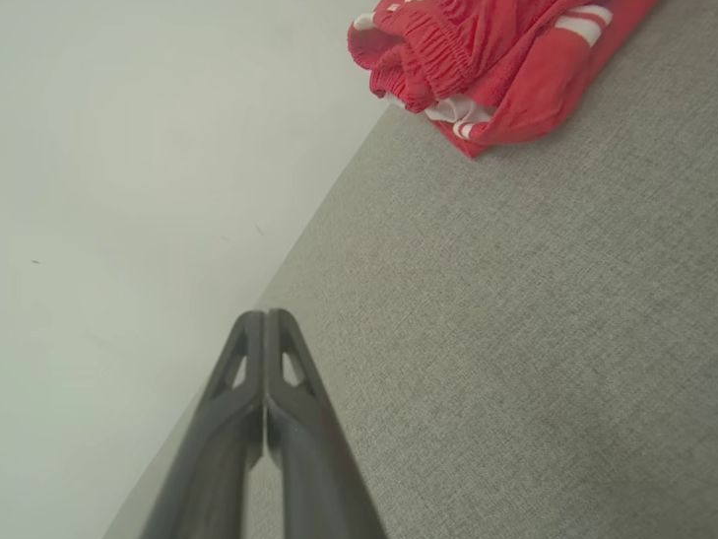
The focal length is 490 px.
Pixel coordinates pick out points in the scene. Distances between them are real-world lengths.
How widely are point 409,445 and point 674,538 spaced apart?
11.6 cm

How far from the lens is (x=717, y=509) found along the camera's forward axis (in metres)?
0.14

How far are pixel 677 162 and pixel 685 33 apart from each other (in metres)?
0.07

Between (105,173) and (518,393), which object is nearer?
(518,393)

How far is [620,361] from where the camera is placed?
18.5 centimetres

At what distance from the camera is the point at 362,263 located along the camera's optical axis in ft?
1.25

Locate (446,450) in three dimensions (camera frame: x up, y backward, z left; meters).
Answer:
(-0.082, -0.221, -0.039)

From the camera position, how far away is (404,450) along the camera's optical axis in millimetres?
241

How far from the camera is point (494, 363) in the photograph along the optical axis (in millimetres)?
227

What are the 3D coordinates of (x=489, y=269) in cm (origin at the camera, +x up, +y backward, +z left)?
(-0.1, -26.1, -6.6)

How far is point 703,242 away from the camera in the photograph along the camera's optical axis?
0.19 meters

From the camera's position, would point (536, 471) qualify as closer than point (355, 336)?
Yes

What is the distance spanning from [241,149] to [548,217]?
1.309ft

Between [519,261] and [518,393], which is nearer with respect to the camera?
[518,393]

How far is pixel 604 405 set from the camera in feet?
0.60

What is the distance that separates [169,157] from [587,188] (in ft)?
1.47

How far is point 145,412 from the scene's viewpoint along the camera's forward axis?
2.246 ft

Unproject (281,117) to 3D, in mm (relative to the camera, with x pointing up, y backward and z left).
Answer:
(171, -557, 89)

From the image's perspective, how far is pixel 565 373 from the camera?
19.8 cm

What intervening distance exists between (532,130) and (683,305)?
108mm

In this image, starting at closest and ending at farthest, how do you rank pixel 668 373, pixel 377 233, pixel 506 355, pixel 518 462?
pixel 668 373, pixel 518 462, pixel 506 355, pixel 377 233

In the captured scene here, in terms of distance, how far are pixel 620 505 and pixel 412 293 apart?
0.543 feet

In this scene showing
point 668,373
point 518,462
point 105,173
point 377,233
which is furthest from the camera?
point 105,173
